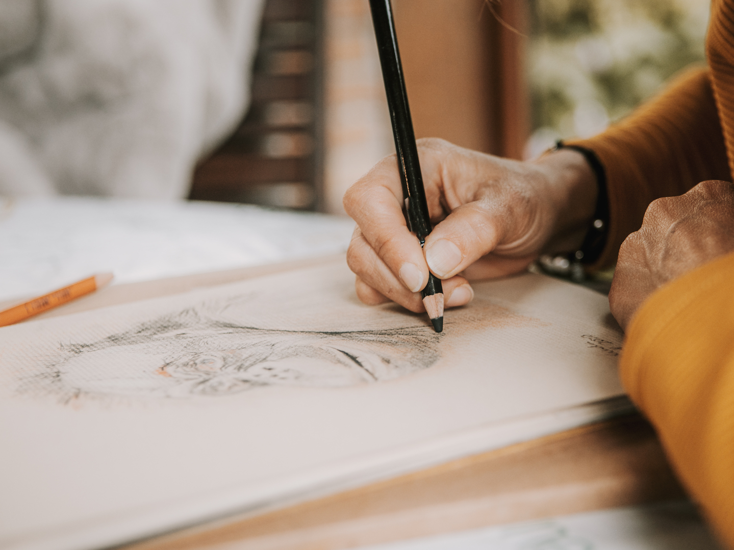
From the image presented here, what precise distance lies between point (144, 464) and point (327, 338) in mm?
150

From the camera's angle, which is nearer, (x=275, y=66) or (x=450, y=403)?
(x=450, y=403)

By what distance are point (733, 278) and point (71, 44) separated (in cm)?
125

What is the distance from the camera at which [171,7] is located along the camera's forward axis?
123 centimetres

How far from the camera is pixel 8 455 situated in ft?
0.79

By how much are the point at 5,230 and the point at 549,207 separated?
0.67 m

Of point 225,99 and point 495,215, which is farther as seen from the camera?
point 225,99

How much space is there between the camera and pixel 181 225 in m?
0.79

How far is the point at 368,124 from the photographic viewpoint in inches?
59.1

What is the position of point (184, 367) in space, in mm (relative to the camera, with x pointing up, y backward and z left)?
(-51, -325, 100)

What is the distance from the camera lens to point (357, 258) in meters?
0.43

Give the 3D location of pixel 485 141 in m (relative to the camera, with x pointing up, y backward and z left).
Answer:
(0.41, -1.74, -0.37)

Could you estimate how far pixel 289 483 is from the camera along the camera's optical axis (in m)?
0.21

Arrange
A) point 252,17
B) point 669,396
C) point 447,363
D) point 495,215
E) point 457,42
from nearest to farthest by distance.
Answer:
point 669,396
point 447,363
point 495,215
point 252,17
point 457,42

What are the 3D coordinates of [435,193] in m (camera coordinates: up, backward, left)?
(0.07, -0.48, -0.06)

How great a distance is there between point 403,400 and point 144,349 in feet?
0.60

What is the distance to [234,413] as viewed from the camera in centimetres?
26

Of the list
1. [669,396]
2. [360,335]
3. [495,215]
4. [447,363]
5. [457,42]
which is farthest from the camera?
[457,42]

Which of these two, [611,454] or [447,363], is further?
[447,363]

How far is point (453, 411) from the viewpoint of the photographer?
0.81 feet

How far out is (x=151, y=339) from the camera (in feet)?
1.25

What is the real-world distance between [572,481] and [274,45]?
138cm

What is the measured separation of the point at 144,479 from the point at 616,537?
176 mm
